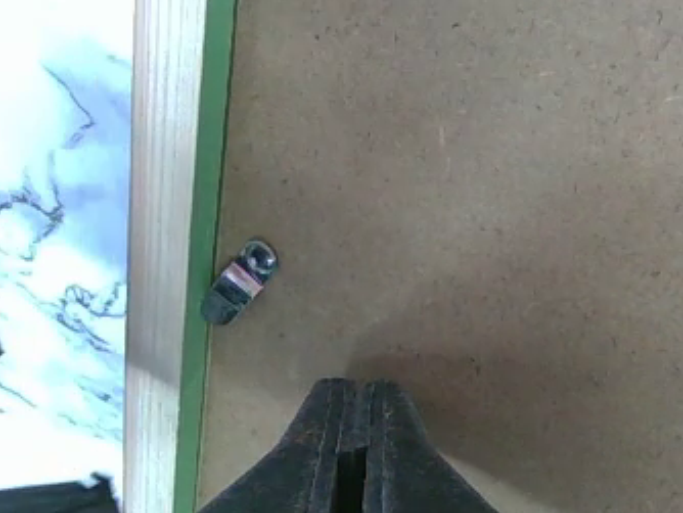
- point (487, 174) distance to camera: 12 centimeters
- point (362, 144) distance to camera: 13 centimeters
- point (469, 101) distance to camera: 12 centimeters
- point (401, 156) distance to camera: 13 centimeters
